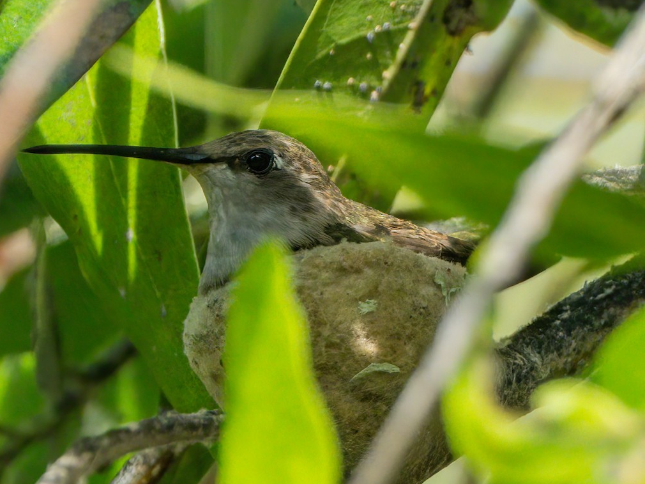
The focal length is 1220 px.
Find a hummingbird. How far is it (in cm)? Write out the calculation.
Location: (274, 200)
Opposite edges: (23, 151), (471, 252)
Apparent size = sqrt((471 - 23)^2 + (252 - 151)^2) = 459 px
Actual size: about 4.3 cm
Depth = focal length * actual size / apparent size = 1220 * 4.3 / 459 = 11.4 cm
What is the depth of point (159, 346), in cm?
10.8
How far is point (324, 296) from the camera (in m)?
0.100
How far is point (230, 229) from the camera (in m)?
0.113
